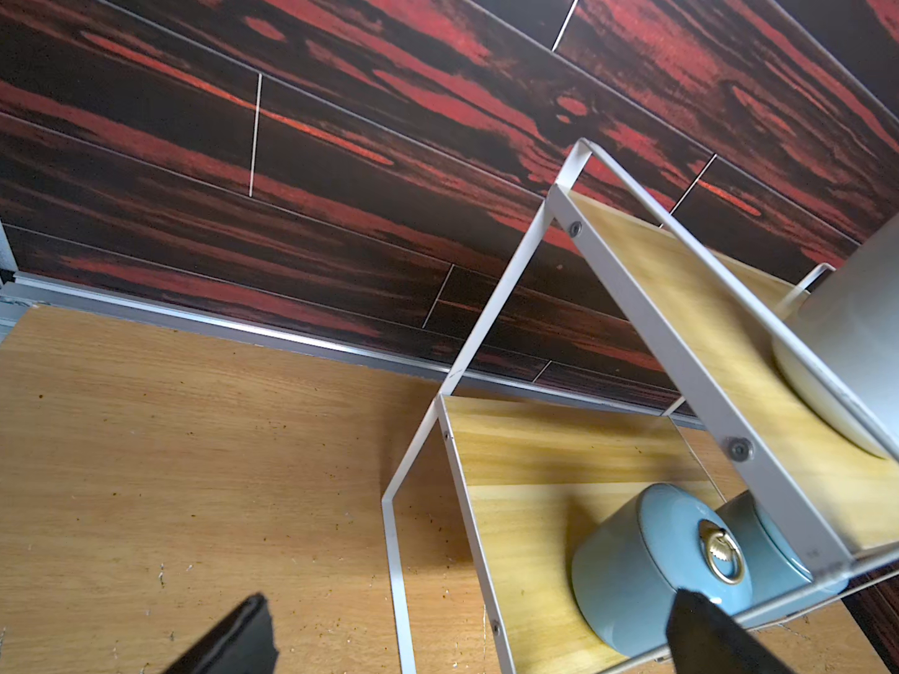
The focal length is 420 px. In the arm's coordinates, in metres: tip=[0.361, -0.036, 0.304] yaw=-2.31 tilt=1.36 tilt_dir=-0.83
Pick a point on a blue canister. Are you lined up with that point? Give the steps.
Blue canister: pixel (664, 546)
Going straight down, the gripper lands: below the picture
Gap right in the picture ≈ 0.139 m
Gap up in the picture ≈ 0.076 m
Picture right, in the arm's axes = (cos(yaw), sin(yaw)) = (cos(-2.31), sin(-2.31)) = (-0.674, -0.739)
Picture up, in the arm's axes = (-sin(yaw), cos(yaw)) = (0.739, -0.674)
Move = gap right · picture right + gap up · picture up = 0.139 · (-0.674, -0.739) + 0.076 · (0.739, -0.674) = (-0.038, -0.154) m
Goal = tip + move = (0.361, -0.036) + (-0.038, -0.154) = (0.323, -0.190) m
Length of the move = √((-0.038)² + (-0.154)²) = 0.159 m
Lined up (within 0.02 m)? 0.159 ≥ 0.02, so no
